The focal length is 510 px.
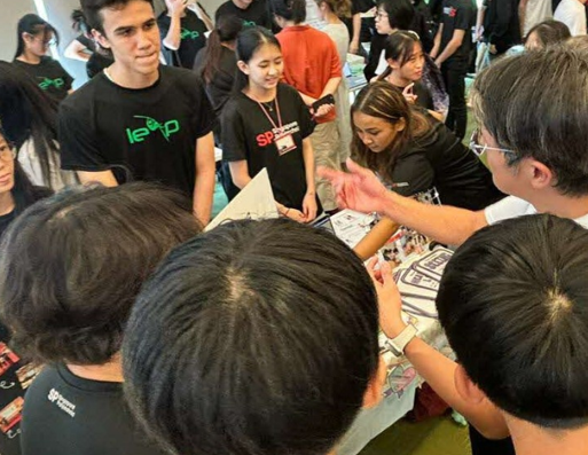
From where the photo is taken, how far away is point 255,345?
44 centimetres

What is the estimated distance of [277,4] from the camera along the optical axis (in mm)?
2765

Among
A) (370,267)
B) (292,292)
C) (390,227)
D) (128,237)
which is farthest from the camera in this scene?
(390,227)

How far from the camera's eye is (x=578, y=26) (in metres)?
2.64

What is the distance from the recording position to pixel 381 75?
2781 mm

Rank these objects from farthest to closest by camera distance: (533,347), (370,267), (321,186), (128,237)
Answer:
(321,186)
(370,267)
(128,237)
(533,347)

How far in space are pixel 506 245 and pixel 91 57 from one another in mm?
3160

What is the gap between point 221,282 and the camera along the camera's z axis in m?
0.46

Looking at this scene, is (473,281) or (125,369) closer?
(125,369)

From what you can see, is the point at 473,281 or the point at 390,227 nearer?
the point at 473,281

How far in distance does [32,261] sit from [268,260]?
399mm

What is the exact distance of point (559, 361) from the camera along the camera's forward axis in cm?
54

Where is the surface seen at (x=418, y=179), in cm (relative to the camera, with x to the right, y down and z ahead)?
(42, -16, 170)

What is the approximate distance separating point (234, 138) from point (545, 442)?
5.21 ft

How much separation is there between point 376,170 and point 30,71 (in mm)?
2030

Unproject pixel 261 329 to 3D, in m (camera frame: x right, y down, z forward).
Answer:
(-0.03, 0.09, 0.44)

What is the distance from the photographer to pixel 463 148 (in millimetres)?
1820

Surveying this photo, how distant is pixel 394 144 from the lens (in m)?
1.75

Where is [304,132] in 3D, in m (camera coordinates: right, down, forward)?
(0.04, -0.40, 2.13)

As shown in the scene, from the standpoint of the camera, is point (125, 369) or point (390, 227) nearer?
point (125, 369)

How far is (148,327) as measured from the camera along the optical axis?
48 cm

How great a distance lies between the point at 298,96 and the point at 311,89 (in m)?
0.77

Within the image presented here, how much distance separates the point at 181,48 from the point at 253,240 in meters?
3.56
